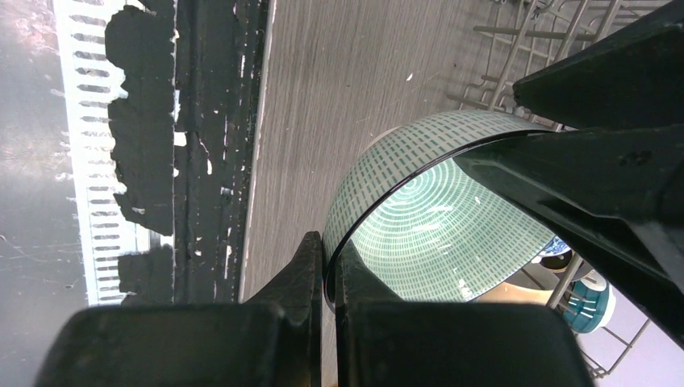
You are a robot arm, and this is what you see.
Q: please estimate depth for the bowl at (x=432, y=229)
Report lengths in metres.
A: 0.186m
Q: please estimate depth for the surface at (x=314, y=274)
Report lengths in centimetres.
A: 9.5cm
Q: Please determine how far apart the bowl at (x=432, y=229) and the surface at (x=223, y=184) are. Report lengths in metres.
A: 0.204m
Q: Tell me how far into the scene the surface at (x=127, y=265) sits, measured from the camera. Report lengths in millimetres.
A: 307mm
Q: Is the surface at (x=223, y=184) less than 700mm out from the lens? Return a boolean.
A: true
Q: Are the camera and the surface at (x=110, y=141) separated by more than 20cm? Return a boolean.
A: true
